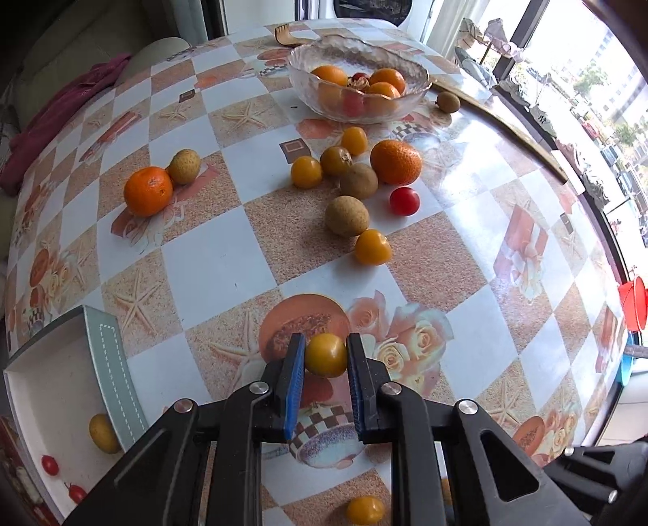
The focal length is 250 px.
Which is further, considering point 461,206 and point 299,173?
point 461,206

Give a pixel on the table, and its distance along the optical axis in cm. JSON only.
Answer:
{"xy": [227, 263], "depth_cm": 14.7}

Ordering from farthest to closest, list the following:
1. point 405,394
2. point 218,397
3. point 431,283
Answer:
point 431,283
point 218,397
point 405,394

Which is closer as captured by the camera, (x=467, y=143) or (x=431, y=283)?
(x=431, y=283)

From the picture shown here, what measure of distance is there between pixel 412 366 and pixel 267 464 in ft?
0.348

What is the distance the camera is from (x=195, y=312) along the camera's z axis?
0.449ft

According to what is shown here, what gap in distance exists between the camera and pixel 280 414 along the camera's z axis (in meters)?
0.071

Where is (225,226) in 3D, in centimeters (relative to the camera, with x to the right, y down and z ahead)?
(-6.7, -3.3, 15.5)

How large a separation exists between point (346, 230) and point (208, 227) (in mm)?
92

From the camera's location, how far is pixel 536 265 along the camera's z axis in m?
0.165

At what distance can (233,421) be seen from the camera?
0.062 metres

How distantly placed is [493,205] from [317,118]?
0.570 ft

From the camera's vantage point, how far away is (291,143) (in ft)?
0.587

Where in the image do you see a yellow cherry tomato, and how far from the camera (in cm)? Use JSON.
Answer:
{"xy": [326, 355], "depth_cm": 11.2}

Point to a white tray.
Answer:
(53, 389)

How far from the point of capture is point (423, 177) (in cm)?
17.8

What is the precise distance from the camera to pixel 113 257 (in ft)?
0.464

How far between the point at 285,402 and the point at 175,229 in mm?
142

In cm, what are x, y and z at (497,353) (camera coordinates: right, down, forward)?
(12.1, 5.5, 14.1)

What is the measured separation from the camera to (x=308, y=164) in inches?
5.98

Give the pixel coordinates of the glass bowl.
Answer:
[359, 87]
